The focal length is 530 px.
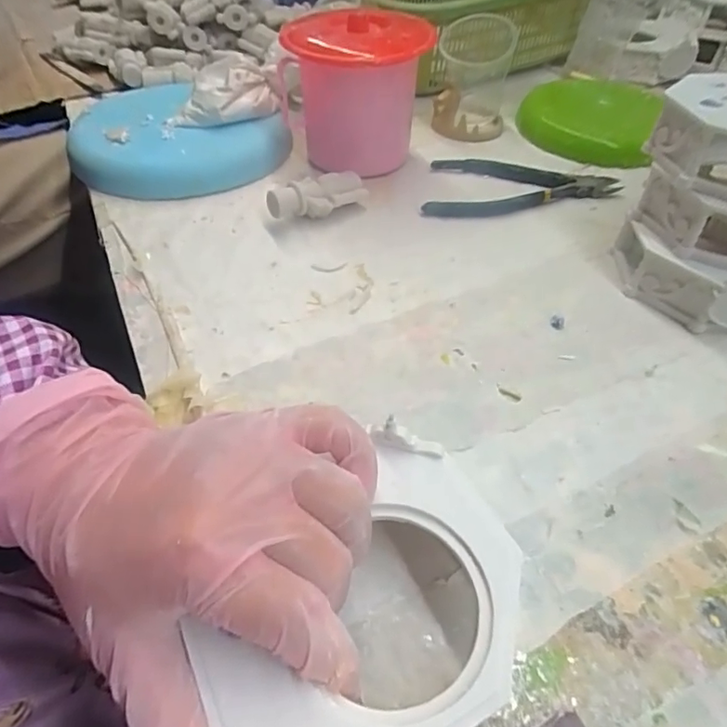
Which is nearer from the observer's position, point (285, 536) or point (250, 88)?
point (285, 536)

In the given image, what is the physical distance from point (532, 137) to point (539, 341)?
0.254 meters

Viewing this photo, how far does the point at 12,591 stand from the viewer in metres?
0.309

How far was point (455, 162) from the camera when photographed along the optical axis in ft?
1.474

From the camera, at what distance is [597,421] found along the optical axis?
27.8 cm

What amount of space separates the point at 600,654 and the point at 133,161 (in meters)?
0.432

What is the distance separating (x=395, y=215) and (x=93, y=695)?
35.2cm

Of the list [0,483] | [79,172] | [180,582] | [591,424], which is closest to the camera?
[180,582]

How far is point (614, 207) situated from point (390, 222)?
0.591 feet

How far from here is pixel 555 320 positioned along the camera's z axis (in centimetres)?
32.6

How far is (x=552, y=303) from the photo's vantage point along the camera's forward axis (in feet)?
1.108

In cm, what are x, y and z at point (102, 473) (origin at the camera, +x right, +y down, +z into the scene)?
(-9.2, 3.9, 18.7)

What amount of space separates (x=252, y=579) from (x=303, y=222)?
29.3cm

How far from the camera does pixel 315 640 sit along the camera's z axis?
6.31 inches

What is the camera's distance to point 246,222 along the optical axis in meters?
0.392

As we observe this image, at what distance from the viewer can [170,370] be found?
293 millimetres

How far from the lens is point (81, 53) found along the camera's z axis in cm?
55.3

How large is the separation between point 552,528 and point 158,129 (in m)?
0.421

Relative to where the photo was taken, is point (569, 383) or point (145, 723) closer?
point (145, 723)

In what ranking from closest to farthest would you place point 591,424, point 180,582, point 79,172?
point 180,582 → point 591,424 → point 79,172

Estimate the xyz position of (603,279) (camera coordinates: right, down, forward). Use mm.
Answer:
(164, -58, 359)

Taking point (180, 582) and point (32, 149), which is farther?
point (32, 149)

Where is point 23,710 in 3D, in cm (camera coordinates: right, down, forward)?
(-14.7, 15.0, 23.1)
